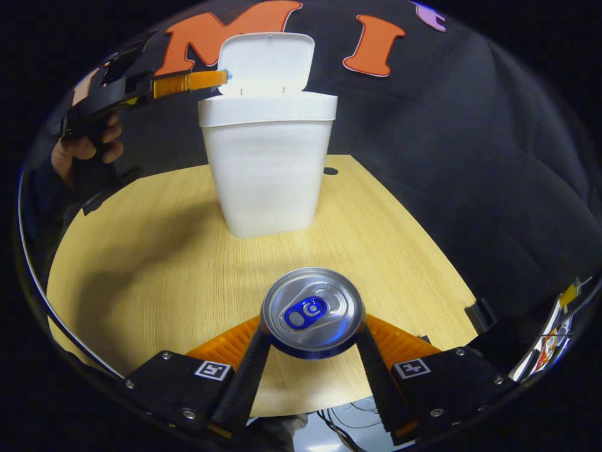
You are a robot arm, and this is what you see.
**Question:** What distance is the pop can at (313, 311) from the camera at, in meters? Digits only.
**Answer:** 0.092

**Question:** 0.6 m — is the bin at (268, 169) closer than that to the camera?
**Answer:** Yep.

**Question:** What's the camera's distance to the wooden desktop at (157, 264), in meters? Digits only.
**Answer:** 0.281

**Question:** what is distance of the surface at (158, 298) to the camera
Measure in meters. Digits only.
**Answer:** 0.232

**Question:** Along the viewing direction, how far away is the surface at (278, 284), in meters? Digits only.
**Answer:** 0.105

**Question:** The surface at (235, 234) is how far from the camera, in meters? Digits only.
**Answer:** 0.331

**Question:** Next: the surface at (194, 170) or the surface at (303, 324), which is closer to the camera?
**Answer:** surface at (303, 324)

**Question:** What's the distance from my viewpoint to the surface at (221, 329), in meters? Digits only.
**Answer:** 0.213

